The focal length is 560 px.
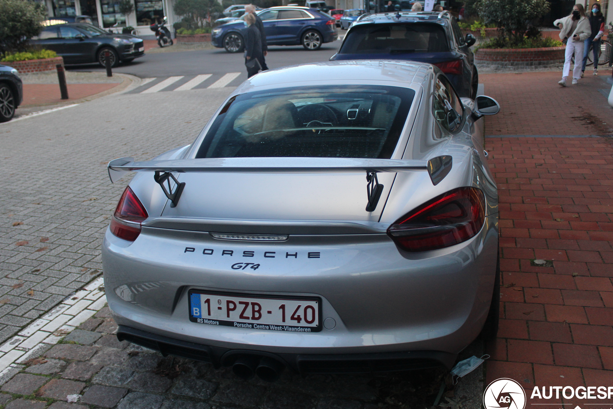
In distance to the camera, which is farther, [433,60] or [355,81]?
[433,60]

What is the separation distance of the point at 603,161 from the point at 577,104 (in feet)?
13.8

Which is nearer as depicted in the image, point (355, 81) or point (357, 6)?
point (355, 81)

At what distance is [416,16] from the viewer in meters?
8.16

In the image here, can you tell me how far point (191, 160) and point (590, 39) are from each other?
550 inches

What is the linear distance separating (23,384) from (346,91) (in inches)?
93.7

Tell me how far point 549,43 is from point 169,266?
615 inches

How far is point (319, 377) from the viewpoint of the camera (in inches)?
112

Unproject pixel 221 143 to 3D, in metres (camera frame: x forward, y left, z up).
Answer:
(3.15, 0.48, 0.35)

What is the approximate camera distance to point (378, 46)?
26.6 ft

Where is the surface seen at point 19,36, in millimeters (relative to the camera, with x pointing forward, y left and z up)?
(16945, 8765, 5109)

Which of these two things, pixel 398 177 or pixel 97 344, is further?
pixel 97 344

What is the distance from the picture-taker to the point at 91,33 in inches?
788

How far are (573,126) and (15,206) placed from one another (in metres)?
7.49

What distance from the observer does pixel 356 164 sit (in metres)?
2.18

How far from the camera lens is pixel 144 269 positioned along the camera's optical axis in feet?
7.93

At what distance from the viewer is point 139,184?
2749mm

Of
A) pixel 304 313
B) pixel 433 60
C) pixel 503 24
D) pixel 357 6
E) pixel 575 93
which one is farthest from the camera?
pixel 357 6

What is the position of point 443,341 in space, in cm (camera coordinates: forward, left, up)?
(227, -56, -56)

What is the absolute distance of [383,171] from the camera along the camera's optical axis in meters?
2.15

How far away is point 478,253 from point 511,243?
206cm

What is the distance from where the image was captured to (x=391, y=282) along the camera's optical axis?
2170mm

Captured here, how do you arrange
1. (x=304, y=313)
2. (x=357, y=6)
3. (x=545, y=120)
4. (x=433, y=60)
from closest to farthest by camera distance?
(x=304, y=313)
(x=433, y=60)
(x=545, y=120)
(x=357, y=6)
